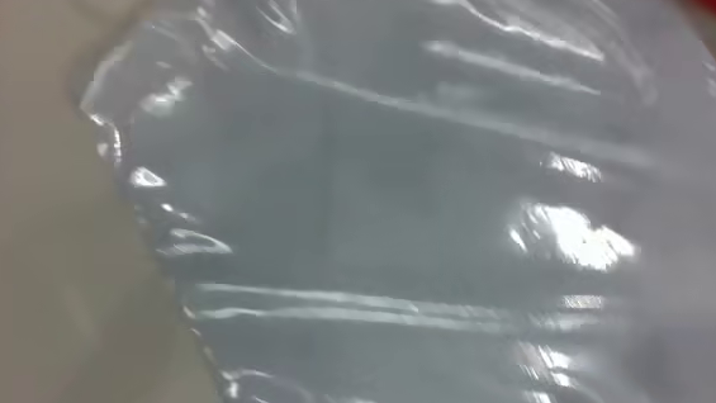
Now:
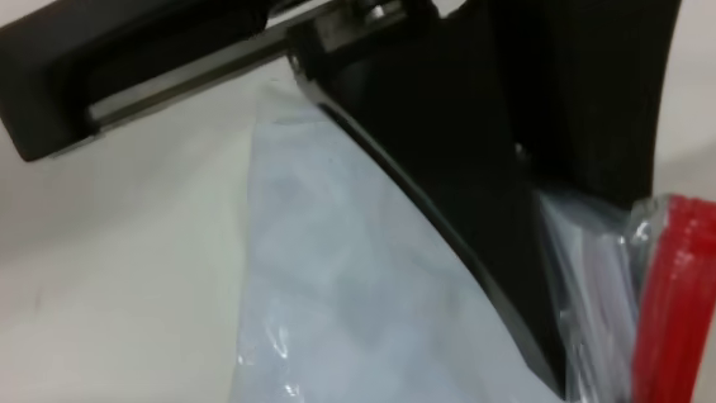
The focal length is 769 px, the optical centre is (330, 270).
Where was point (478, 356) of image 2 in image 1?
[307, 95]
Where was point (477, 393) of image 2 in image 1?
[312, 126]
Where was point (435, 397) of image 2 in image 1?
[278, 140]
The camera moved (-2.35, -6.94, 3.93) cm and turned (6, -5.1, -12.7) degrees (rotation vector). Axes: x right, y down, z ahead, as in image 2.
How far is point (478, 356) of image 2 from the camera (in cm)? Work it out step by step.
Same point in image 1: (307, 95)
Lens distortion: small
Without the rotation = (307, 95) rotated by (-6, 5.1, 12.7) degrees = (405, 184)
Parallax in y = 184 - 356 = -172 px
Pixels from centre = 184 - 270 = -86 px
Depth = (focal length × move down - pixels from centre × move ahead) / parallax = (769 × (-6.94) - (-86) × 3.93) / (-172) = (-5336.86 - (-337.98)) / (-172) = -4998.88 / (-172) = 29.1 cm
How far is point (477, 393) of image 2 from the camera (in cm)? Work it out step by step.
Same point in image 1: (312, 126)
Lens distortion: small
Without the rotation = (312, 126) rotated by (-6, 5.1, 12.7) degrees = (403, 214)
Parallax in y = 214 - 393 = -179 px
Pixels from centre = 214 - 270 = -56 px
Depth = (focal length × move down - pixels from centre × move ahead) / parallax = (769 × (-6.94) - (-56) × 3.93) / (-179) = (-5336.86 - (-220.08)) / (-179) = -5116.78 / (-179) = 28.6 cm
